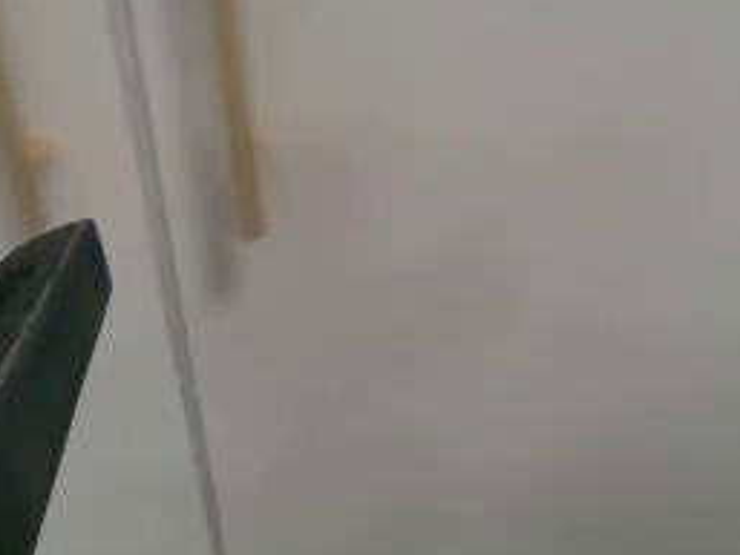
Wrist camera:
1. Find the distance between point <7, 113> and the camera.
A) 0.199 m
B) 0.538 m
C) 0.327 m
C) 0.327 m
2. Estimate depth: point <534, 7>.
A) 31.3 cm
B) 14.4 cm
A) 31.3 cm
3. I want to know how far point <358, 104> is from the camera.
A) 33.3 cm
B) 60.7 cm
A) 33.3 cm
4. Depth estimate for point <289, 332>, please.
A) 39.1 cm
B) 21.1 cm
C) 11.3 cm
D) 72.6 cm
A) 39.1 cm
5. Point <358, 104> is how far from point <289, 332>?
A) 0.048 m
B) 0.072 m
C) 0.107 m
C) 0.107 m
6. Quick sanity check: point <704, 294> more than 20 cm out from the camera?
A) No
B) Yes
B) Yes
